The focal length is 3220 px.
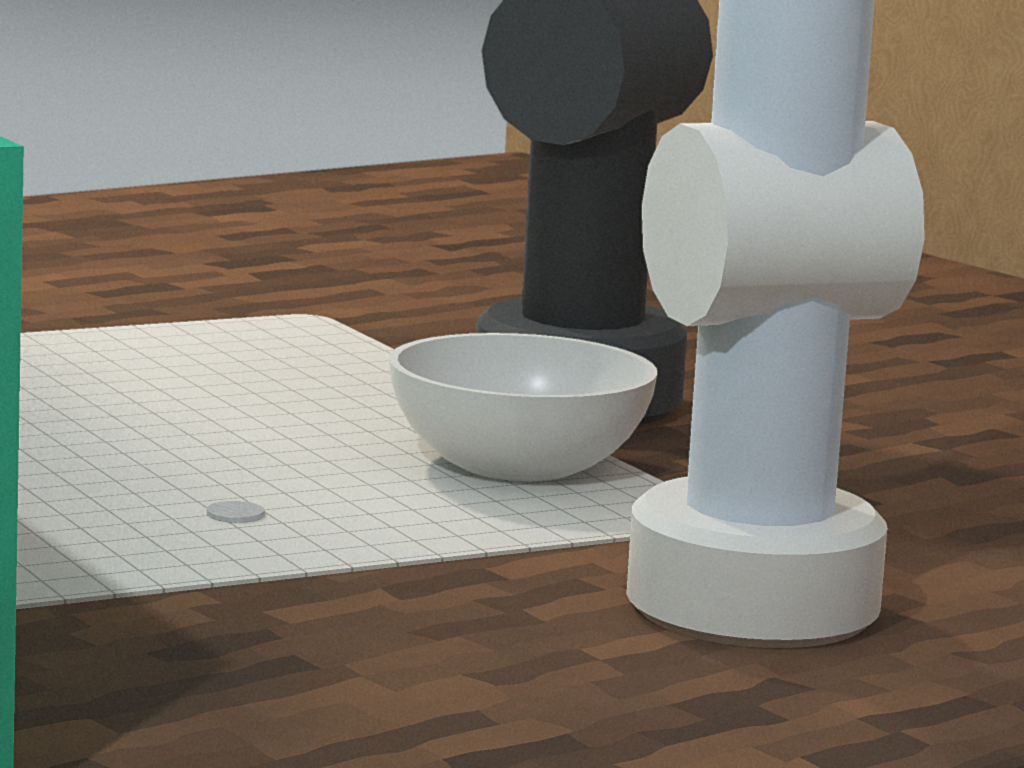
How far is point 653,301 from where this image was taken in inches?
57.43

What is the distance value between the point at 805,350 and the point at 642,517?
0.244ft

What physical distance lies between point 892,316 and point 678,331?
23.7 centimetres

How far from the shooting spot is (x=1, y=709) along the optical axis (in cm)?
81.5

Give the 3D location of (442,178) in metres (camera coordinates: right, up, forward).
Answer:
(-0.037, 0.110, 1.734)

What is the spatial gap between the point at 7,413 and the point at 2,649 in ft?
0.201

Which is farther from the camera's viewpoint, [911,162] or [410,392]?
[410,392]

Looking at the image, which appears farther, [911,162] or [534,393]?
[534,393]

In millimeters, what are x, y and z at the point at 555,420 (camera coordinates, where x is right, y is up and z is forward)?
(15, -13, 1116)

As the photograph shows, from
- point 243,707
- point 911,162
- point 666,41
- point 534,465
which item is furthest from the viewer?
point 666,41

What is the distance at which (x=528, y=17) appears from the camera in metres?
1.203

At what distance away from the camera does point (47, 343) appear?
1.312 meters

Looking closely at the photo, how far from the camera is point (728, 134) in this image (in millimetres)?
964

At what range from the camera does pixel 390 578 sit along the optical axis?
1031 millimetres

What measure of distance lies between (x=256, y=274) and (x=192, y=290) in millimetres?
48

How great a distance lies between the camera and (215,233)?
1.556 metres

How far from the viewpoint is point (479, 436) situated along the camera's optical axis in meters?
1.122
